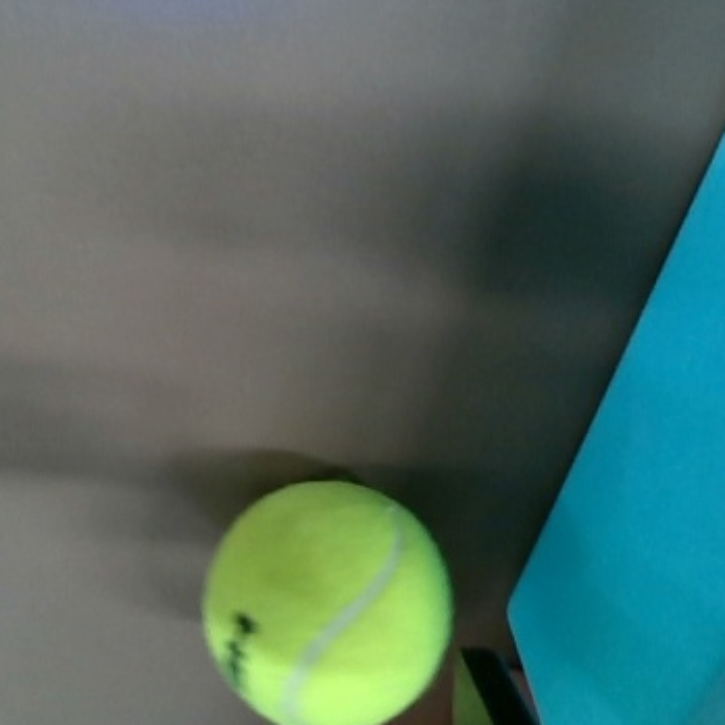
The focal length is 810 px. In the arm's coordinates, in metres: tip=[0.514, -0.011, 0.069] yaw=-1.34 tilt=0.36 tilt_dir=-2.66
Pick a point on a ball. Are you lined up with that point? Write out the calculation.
Ball: pixel (328, 603)
Spot straight below the gripper: (212, 469)
Offset right in the image ~ 0.024 m
Offset up in the image ~ -0.006 m
Image right, in the arm's axes = (cos(yaw), sin(yaw)) = (cos(-1.34), sin(-1.34)) = (0.229, -0.973)
Image up, in the arm's axes = (-sin(yaw), cos(yaw)) = (0.973, 0.229)
Move = offset right * image right + offset up * image up = 0.024 * (0.229, -0.973) + (-0.006) * (0.973, 0.229) = (0.000, -0.025) m
Goal = tip + move = (0.514, -0.011) + (0.000, -0.025) = (0.514, -0.036) m
Distance to move = sqrt(0.000**2 + (-0.025)**2) = 0.025 m
Lined up (within 0.02 m)? 0.025 >= 0.02, so no
